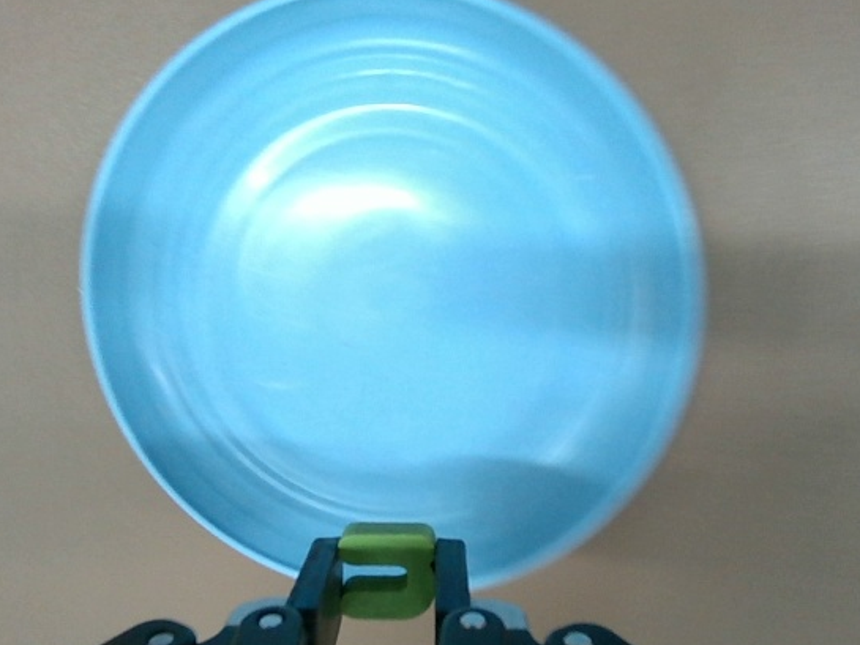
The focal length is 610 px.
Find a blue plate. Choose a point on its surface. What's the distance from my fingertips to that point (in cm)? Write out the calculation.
Where the fingertips would meet: at (386, 597), depth ≈ 16.4 cm
Blue plate: at (393, 276), depth ≈ 21.0 cm
Ahead = object depth − fingertip depth = 21.0 − 16.4 = 4.6 cm
Right of the fingertips ≈ 0.0 cm
Down from the fingertips ≈ -9.3 cm
Total distance = √(ahead² + right² + down²) = √(4.6² + 0.0² + (-9.3)²) = 10.4 cm
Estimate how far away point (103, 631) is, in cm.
27.0
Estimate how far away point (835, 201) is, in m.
0.195
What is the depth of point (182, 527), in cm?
25.2
